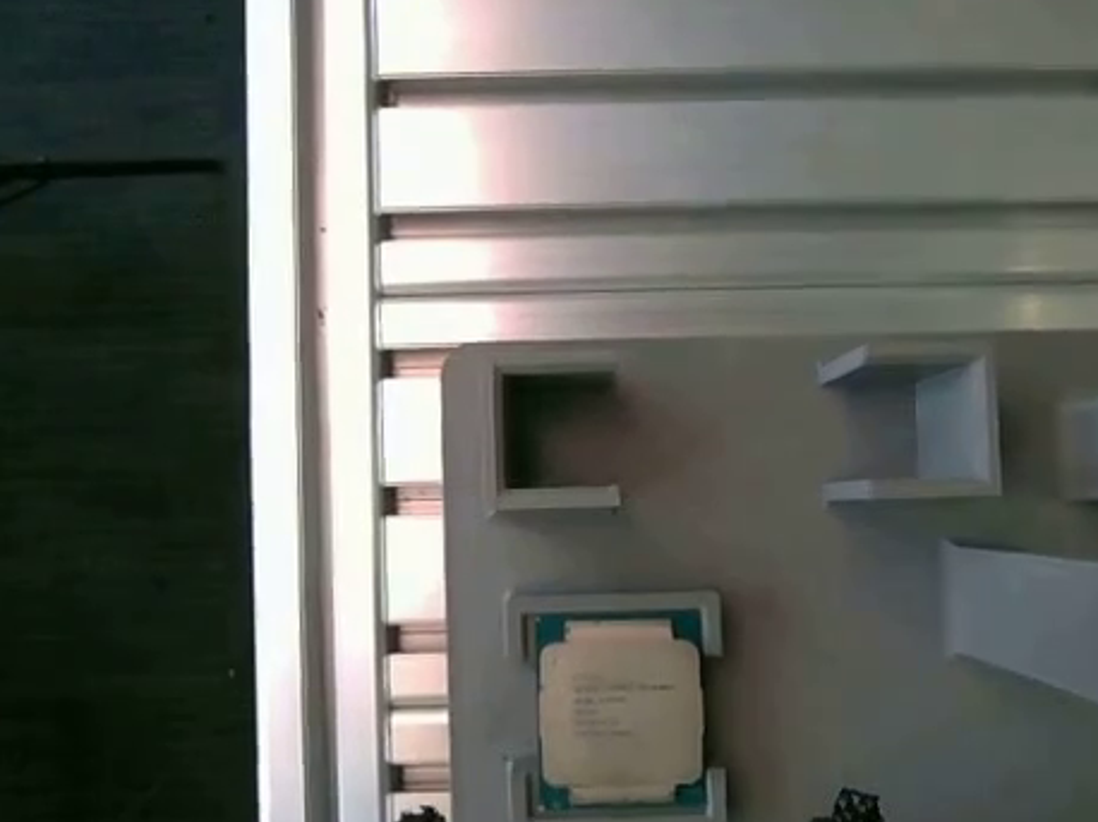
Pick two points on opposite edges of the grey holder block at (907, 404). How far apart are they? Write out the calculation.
Physical size ≈ 3.8 cm
Edges: (905, 343), (912, 496)
Apparent size = sqrt((912 - 905)^2 + (496 - 343)^2) = 153 px
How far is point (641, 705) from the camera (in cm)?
25.1
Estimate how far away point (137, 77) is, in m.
1.122
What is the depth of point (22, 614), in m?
1.097
